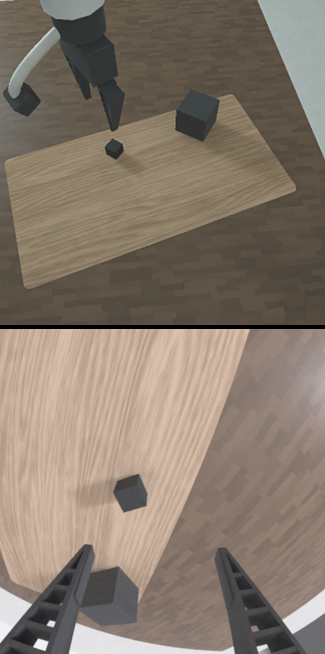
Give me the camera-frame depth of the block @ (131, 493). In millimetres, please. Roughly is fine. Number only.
173
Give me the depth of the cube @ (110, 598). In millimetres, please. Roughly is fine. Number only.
210
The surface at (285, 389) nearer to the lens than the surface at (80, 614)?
Yes.
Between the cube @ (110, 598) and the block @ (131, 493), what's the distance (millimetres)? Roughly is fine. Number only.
131
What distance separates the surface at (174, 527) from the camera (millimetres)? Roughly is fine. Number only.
222
